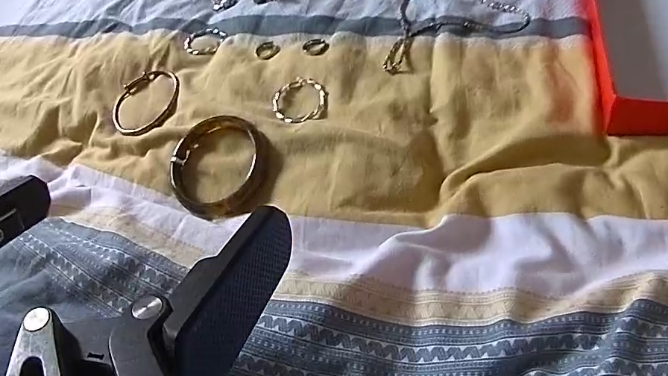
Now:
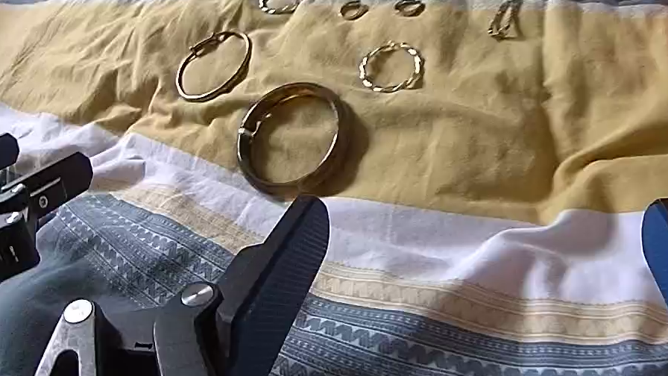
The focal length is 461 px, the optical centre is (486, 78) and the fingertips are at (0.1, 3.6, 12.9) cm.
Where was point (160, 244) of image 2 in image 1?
[110, 255]
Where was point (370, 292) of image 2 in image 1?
[285, 288]
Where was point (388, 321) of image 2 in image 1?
[300, 310]
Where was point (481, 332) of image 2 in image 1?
[379, 318]
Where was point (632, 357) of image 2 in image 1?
[505, 334]
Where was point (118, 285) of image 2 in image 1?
[74, 293]
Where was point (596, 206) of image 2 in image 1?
[474, 211]
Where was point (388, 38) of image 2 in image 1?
[296, 75]
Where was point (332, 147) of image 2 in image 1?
[251, 171]
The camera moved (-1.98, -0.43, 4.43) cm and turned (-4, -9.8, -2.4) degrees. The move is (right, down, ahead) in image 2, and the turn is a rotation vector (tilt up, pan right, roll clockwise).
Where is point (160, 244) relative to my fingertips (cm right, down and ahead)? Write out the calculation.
In image 1: (110, 255)
Lens distortion: too large to triangulate
Estimated depth ~ 18.5 cm
Right of the camera ~ -17.0 cm
Down from the camera ~ 8.7 cm
Offset = (right, down, depth) - fingertips = (-17.0, 8.7, 18.5) - (0.1, 3.6, 12.9) = (-17.1, 5.1, 5.6) cm
If I closed now, would that point be between the fingertips? no
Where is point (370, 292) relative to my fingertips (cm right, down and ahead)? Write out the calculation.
In image 1: (285, 288)
Lens distortion: too large to triangulate
Estimated depth ~ 18.7 cm
Right of the camera ~ -5.2 cm
Down from the camera ~ 9.6 cm
Offset = (right, down, depth) - fingertips = (-5.2, 9.6, 18.7) - (0.1, 3.6, 12.9) = (-5.3, 6.0, 5.8) cm
If I closed now, would that point be between the fingertips? no
